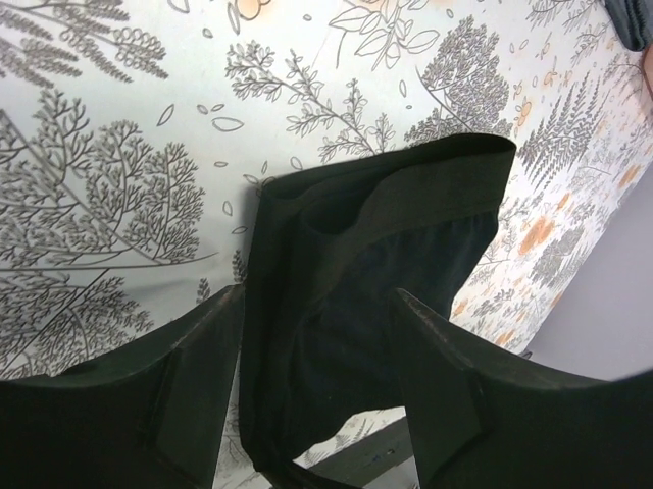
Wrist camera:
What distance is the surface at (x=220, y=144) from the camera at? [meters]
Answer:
The surface at (x=220, y=144) appears at a camera distance of 0.135 m.
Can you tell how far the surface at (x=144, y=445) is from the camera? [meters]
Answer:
The surface at (x=144, y=445) lies at roughly 0.066 m from the camera.
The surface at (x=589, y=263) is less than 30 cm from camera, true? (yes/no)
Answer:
no
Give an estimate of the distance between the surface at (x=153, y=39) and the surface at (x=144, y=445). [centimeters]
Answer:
In the real scene, the surface at (x=153, y=39) and the surface at (x=144, y=445) are separated by 9.9 cm, point to point.
